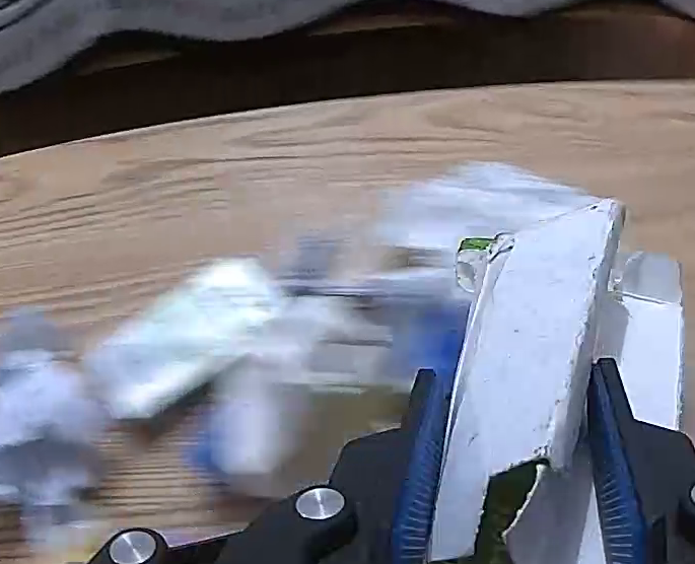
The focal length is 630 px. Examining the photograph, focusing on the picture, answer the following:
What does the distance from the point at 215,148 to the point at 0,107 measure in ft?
2.196

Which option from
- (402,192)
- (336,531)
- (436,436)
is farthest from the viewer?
(402,192)

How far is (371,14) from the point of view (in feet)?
2.889

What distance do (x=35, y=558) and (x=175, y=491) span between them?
3.28 inches

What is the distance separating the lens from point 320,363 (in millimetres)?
232

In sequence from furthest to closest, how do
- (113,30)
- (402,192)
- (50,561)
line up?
1. (113,30)
2. (402,192)
3. (50,561)

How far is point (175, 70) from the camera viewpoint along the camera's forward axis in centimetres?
90.8

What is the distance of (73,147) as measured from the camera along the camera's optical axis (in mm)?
454

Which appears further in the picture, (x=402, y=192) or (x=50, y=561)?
(x=402, y=192)

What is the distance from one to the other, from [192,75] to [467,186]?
0.691 metres

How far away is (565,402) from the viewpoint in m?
0.096

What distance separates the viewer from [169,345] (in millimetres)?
311

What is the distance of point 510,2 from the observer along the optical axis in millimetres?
881

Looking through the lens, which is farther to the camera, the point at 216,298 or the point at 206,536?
the point at 216,298

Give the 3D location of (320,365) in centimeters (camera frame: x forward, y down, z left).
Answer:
(23.1, 3.1, 1.1)

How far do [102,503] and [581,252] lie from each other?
0.828ft

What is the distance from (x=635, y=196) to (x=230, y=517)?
317 millimetres

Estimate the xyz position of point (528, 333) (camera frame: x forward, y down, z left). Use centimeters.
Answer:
(10.9, 0.9, -3.2)

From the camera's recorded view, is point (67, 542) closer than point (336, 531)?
No

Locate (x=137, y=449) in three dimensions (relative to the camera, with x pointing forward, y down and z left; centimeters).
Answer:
(28.8, 8.1, 10.6)

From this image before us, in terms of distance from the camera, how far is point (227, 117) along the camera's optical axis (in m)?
0.464

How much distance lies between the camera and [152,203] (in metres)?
0.405

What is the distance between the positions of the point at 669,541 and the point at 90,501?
0.894ft
